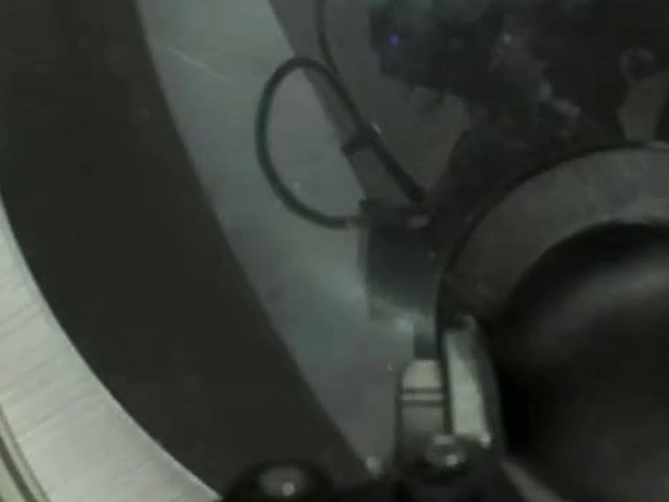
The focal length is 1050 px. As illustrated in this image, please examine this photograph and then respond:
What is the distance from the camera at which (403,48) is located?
0.197m

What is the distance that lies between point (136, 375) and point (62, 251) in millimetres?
30

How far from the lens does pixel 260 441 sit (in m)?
0.230

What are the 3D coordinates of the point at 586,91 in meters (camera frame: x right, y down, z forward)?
(0.047, -0.030, 0.193)

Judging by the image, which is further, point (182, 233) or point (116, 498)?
point (116, 498)

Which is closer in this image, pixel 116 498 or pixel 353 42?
pixel 353 42

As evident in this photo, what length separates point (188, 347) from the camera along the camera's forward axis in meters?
0.225

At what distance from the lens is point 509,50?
0.635 ft

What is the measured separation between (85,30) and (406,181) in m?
0.066

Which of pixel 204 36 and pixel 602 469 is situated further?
pixel 204 36

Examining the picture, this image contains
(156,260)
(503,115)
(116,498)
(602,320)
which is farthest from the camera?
(116,498)

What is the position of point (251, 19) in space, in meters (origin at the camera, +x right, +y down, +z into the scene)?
(-0.015, -0.043, 0.200)

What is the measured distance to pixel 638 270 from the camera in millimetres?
148

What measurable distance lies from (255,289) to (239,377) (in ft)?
0.069

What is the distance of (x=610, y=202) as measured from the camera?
160mm

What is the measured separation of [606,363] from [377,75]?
77mm

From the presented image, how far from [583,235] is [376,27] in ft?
0.209

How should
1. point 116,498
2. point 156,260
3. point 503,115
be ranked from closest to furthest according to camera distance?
point 503,115
point 156,260
point 116,498

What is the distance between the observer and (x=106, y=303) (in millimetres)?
223

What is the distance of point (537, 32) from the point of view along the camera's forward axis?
0.192 meters

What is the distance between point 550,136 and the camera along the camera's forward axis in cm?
19.6

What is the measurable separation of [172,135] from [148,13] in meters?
0.023

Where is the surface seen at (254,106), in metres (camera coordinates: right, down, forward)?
(-0.015, -0.028, 0.205)
